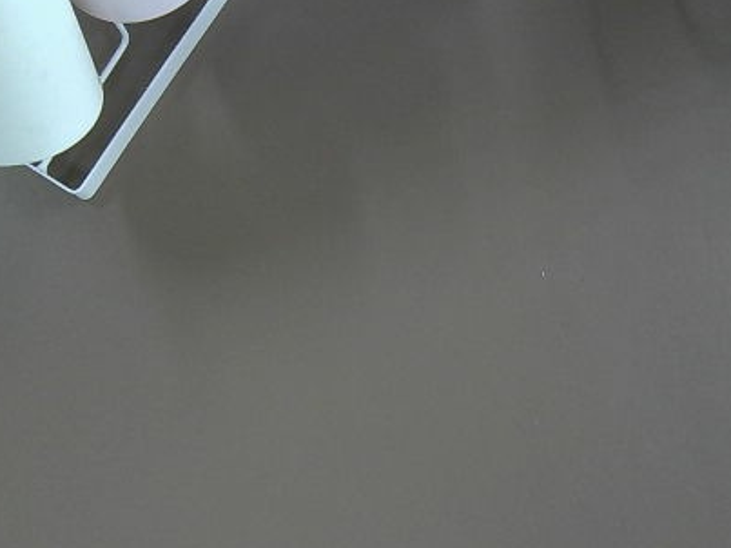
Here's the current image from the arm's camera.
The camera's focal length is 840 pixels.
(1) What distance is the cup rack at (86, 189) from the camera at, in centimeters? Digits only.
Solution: 44.8
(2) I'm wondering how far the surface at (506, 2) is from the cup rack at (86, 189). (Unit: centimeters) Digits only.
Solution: 24.1
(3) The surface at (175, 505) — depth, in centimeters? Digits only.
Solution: 41.7
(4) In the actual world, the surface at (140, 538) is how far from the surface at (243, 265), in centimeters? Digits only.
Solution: 14.4
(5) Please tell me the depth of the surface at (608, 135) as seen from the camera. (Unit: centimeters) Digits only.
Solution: 42.6
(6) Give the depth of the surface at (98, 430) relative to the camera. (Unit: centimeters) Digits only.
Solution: 42.7
